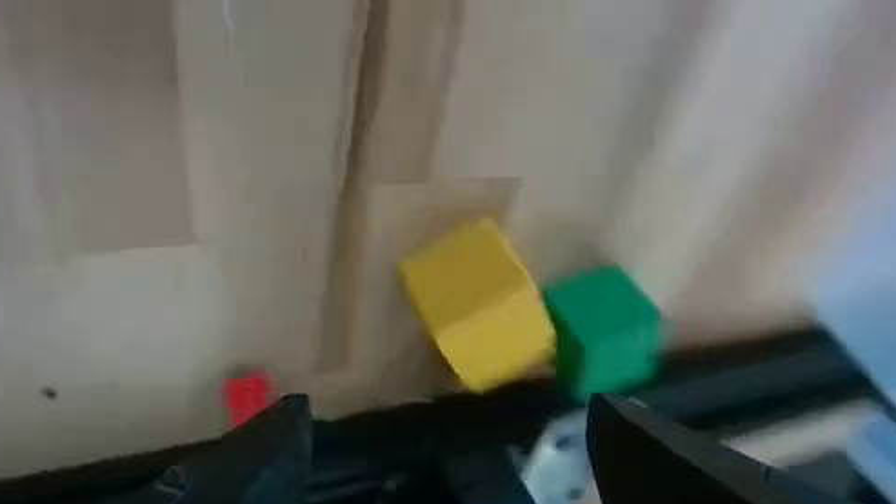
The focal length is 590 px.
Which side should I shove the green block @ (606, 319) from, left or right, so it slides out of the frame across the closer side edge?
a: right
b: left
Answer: b
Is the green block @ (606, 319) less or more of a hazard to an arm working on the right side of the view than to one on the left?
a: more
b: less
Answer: a
